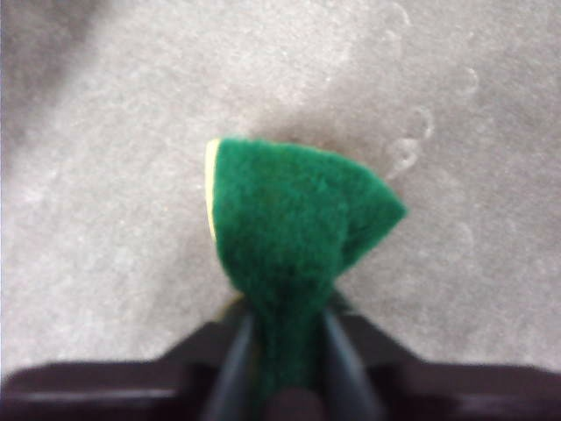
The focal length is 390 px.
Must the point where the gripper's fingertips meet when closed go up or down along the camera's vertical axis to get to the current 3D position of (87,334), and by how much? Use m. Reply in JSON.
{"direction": "down", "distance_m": 0.019}

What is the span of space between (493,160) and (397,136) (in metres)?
0.036

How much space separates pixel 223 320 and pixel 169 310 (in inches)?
2.03

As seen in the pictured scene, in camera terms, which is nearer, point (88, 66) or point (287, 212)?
point (287, 212)

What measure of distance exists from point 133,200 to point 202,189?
25 mm

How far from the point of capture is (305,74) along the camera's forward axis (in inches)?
5.72

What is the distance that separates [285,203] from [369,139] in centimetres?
4.5

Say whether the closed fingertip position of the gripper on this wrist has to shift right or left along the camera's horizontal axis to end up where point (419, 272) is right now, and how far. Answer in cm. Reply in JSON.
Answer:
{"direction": "right", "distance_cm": 4.8}

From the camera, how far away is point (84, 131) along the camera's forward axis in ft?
0.469

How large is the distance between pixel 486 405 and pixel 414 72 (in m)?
0.121

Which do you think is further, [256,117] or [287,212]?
[256,117]

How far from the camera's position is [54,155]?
142 millimetres

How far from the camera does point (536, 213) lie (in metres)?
0.145

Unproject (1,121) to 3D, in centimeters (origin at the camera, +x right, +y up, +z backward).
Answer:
(-10.3, 3.2, -14.2)

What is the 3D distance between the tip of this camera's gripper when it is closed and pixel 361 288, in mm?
29

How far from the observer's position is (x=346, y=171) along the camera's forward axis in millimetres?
130

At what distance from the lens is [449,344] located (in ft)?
0.470

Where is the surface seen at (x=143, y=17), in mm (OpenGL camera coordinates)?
(-53, 70, -145)

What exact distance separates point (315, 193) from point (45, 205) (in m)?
0.097

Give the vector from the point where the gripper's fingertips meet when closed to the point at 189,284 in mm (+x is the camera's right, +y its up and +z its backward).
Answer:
(-35, -1, -9)

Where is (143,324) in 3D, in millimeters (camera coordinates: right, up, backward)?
(-51, -41, -142)

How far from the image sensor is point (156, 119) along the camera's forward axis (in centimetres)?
14.4

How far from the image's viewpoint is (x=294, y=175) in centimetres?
12.5

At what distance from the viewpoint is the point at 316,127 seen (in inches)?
5.70
